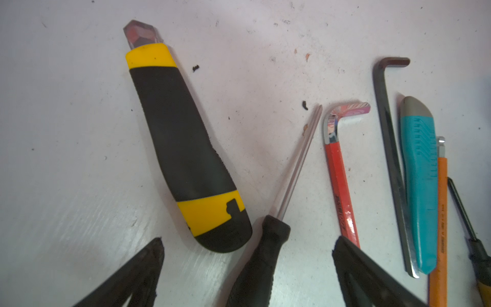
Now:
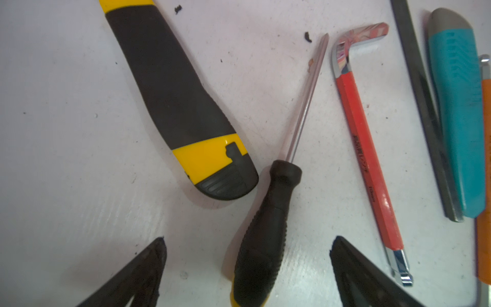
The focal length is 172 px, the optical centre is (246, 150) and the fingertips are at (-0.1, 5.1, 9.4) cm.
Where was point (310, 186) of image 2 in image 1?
[295, 238]
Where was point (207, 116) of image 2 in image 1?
[213, 174]
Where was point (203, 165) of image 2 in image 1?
[205, 220]
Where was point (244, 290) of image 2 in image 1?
out of view
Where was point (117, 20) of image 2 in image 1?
[140, 77]
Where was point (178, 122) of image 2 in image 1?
[187, 178]
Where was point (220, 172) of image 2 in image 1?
[220, 227]
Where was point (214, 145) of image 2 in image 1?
[217, 202]
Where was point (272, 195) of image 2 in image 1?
[263, 250]
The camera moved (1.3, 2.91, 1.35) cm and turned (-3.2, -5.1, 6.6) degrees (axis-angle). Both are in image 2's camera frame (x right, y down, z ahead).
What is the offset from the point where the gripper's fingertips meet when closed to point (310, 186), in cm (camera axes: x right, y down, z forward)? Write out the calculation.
Same point in image 1: (295, 238)
Lens distortion: small, but non-square pixels can throw off triangulation
Estimated depth ≈ 12.7 cm
Right of the camera ≈ 4.7 cm
Down from the camera ≈ 2.5 cm
Offset = (right, down, depth) − fingertips = (4.7, 2.5, 12.7) − (-0.1, 5.1, 9.4) = (4.8, -2.6, 3.3) cm
Is that point where the fingertips would close? no
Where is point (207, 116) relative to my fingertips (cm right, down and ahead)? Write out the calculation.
Same point in image 1: (213, 174)
Lens distortion: small
Corrected for the turn = (213, 174) rotated by (3.2, 5.1, -6.6) degrees = (231, 167)
Shift in y = 167 − 116 = 51 px
Pixels from centre = 167 − 150 = 17 px
Depth = (focal length × move down − pixels from centre × move ahead) ÷ shift = (172 × 2.91 − 17 × 1.35) ÷ 51 = (500.52 − 22.95) ÷ 51 = 477.57 ÷ 51 = 9.4 cm
Right of the camera = (x − centre x) × depth ÷ focal length = (207 − 246) × 9.4 ÷ 172 = -2.1 cm
Down from the camera = (y − centre y) × depth ÷ focal length = (116 − 150) × 9.4 ÷ 172 = -1.9 cm
Offset = (right, down, depth) − fingertips = (-2.1, -1.9, 9.4) − (-0.1, 5.1, 9.4) = (-2.0, -7.0, 0.0) cm
Is that point where the fingertips would close? no
